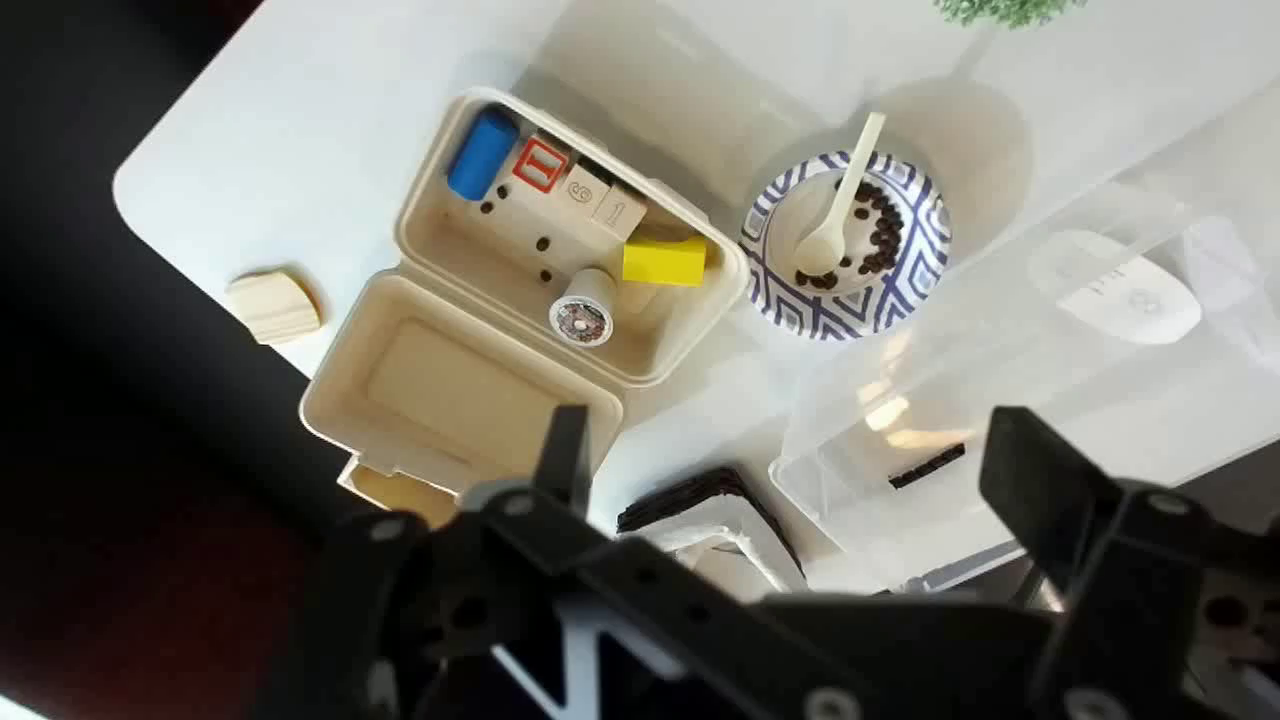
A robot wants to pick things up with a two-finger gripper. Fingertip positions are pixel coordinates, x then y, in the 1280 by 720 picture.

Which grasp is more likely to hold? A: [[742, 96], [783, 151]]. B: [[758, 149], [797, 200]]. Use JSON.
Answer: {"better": "B", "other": "finger_hits_object"}

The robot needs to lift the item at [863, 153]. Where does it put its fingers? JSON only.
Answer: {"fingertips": [[830, 126], [860, 214]]}

